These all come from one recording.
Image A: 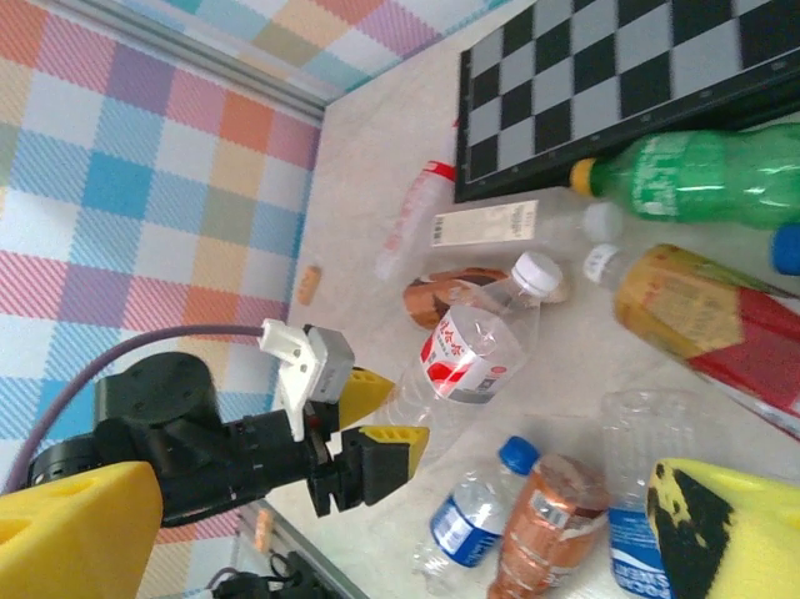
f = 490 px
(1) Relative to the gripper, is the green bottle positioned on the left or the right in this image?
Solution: right
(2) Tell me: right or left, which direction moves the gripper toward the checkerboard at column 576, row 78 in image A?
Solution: right
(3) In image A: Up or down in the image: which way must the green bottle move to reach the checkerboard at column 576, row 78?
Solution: up
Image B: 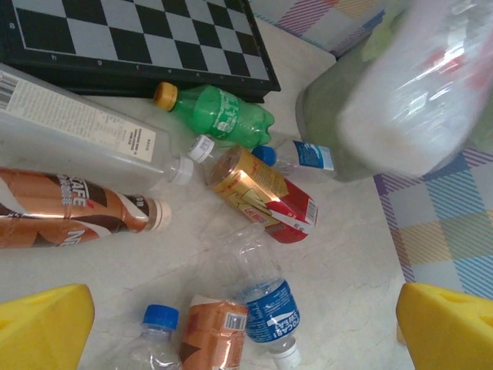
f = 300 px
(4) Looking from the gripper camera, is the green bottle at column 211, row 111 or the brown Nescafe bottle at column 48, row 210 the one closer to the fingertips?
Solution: the brown Nescafe bottle
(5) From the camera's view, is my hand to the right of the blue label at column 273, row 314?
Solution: no
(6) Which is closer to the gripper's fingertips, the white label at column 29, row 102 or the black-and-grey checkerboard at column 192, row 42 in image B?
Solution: the white label
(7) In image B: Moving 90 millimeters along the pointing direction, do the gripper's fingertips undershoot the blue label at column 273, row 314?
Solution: yes
